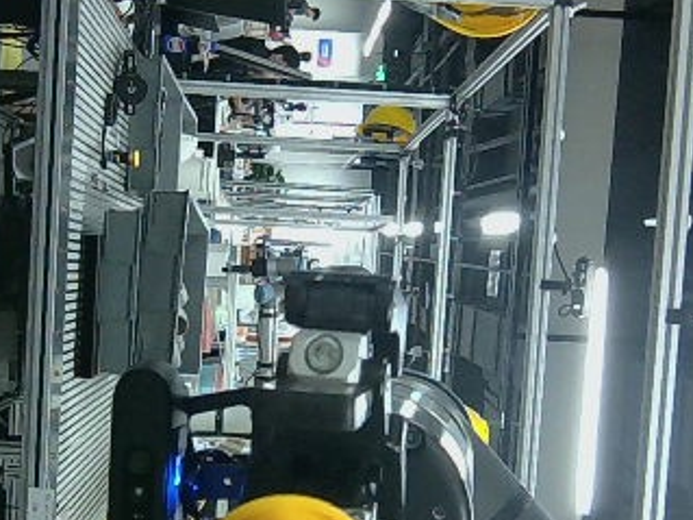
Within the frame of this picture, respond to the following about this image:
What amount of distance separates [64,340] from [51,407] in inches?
5.58

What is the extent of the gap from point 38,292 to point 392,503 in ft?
5.84

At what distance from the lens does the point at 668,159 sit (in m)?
1.47

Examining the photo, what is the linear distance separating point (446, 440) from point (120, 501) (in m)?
0.11

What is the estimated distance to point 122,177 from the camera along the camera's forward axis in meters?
2.54

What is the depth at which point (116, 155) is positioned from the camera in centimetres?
244.8

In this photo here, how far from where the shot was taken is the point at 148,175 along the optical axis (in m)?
2.69

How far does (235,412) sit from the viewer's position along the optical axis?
332 mm

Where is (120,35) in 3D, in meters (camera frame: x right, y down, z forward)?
(-0.556, -0.550, 2.485)

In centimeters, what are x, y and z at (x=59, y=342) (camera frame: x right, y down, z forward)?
(-57.3, 16.4, 197.1)

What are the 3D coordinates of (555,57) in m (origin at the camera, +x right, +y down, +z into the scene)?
(0.442, -0.429, 2.239)

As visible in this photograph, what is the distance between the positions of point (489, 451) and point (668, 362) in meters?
1.10

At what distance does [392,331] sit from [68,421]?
1.90 meters

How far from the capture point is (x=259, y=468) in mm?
285

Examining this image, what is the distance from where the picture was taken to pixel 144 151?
2.66m

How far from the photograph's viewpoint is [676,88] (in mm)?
1458

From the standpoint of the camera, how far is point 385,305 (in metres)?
0.25
